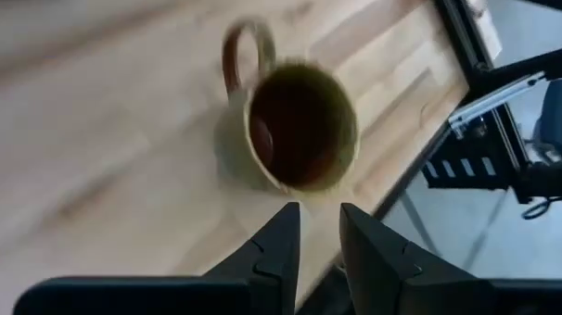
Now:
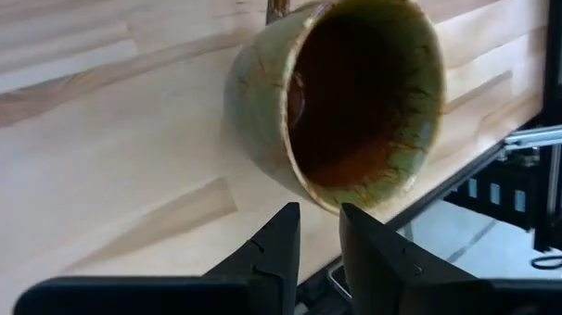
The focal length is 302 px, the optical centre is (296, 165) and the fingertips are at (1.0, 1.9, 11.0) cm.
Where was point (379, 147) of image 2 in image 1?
[328, 153]
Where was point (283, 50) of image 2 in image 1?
[240, 111]
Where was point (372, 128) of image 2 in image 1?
[320, 142]
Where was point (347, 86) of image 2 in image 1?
[295, 120]
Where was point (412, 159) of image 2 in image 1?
[350, 153]
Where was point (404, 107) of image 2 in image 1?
[330, 120]
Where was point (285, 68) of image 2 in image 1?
[243, 121]
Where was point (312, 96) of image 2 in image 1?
[275, 135]
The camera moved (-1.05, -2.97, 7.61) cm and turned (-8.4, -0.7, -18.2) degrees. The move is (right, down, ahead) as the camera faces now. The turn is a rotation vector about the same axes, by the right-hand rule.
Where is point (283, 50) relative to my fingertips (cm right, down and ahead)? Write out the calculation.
Same point in image 1: (240, 111)
Lens distortion: small, but the shift is too small to rely on once the turn is undone
Estimated depth ~ 11.7 cm
Right of the camera = (x - centre x) * depth / focal length = (283 - 296) * 11.7 / 302 = -0.5 cm
Down from the camera = (y - centre y) * depth / focal length = (50 - 165) * 11.7 / 302 = -4.5 cm
From the fingertips = (right, down, depth) - fingertips = (-0.5, -4.5, 11.7) - (1.0, 1.9, 11.0) = (-1.5, -6.4, 0.7) cm
Between the fingers? no
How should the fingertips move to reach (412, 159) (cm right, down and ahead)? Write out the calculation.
Same point in image 1: (350, 153)
Lens distortion: small
Corrected for the turn = (350, 153) rotated by (8.4, 0.7, 18.2) degrees = (363, 127)
Disparity in x = 363 - 412 = -49 px
Pixels from centre = 363 - 296 = 67 px
Depth = (focal length * move right - pixels from centre * move ahead) / disparity = (302 * (-1.05) - 67 * 7.61) / (-49) = (-317.1 - 509.87) / (-49) = -826.97 / (-49) = 16.9 cm
Right of the camera = (x - centre x) * depth / focal length = (412 - 296) * 16.9 / 302 = 6.5 cm
Down from the camera = (y - centre y) * depth / focal length = (159 - 165) * 16.9 / 302 = -0.3 cm
From the fingertips = (right, down, depth) - fingertips = (6.5, -0.3, 16.9) - (1.0, 1.9, 11.0) = (5.5, -2.2, 5.9) cm
Between the fingers? no
